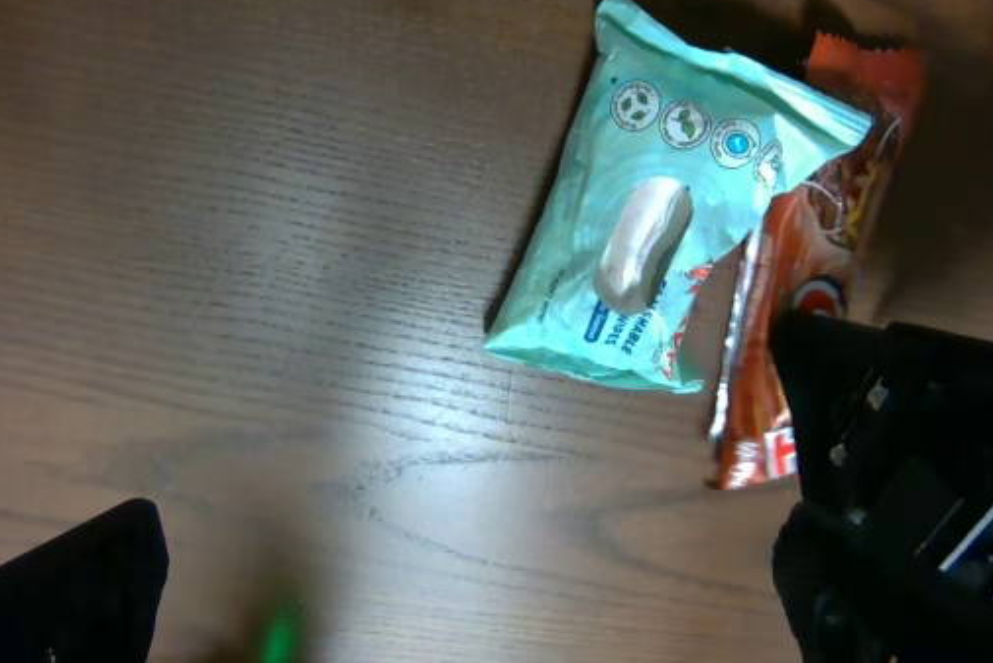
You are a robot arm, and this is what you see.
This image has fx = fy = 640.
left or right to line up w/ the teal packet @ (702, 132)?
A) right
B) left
A) right
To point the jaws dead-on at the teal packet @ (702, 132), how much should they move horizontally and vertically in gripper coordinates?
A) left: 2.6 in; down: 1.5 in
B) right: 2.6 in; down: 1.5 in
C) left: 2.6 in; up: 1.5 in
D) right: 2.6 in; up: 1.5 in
D) right: 2.6 in; up: 1.5 in
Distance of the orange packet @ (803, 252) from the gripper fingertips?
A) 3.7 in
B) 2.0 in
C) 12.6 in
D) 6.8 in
D) 6.8 in
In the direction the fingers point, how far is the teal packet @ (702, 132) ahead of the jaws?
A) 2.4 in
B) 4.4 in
B) 4.4 in
